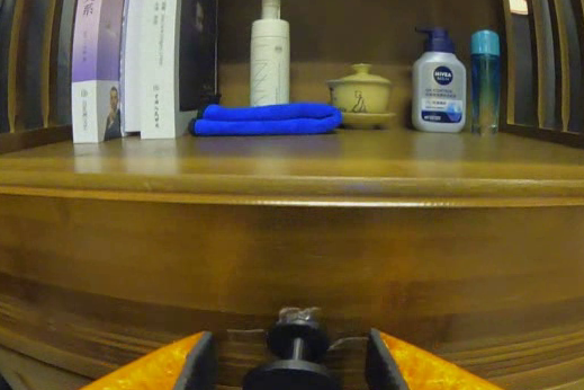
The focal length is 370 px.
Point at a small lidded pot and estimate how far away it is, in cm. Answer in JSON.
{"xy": [361, 95], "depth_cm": 38.3}
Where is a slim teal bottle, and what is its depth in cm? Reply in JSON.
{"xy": [485, 77], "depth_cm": 37.1}
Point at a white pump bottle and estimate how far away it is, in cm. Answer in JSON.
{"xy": [269, 49], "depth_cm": 35.9}
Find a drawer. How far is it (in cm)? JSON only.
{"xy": [313, 280], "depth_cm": 15.2}
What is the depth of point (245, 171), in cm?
16.3
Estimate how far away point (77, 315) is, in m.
0.17
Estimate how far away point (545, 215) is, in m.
0.14
